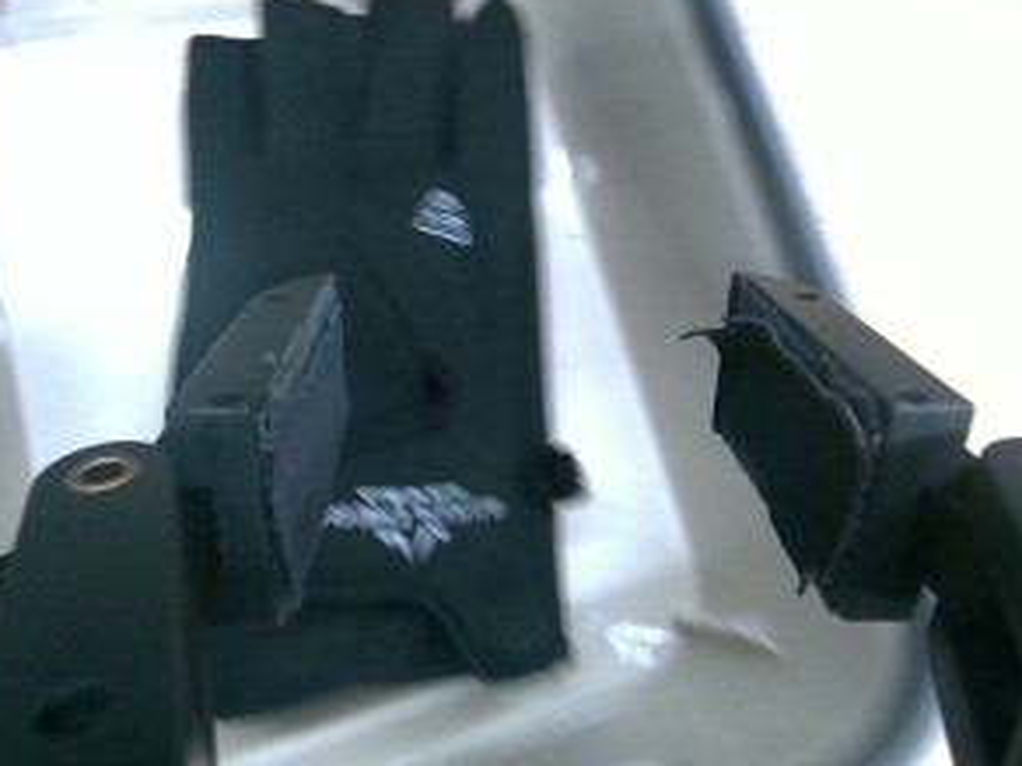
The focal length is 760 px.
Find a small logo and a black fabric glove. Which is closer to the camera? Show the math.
Small logo: at (407, 512), depth ≈ 21.6 cm
Black fabric glove: at (355, 113), depth ≈ 23.8 cm
Compare the depths: 21.6 < 23.8
Answer: small logo
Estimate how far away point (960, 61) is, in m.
0.317
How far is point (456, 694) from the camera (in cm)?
21.8
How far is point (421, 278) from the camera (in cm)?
23.2
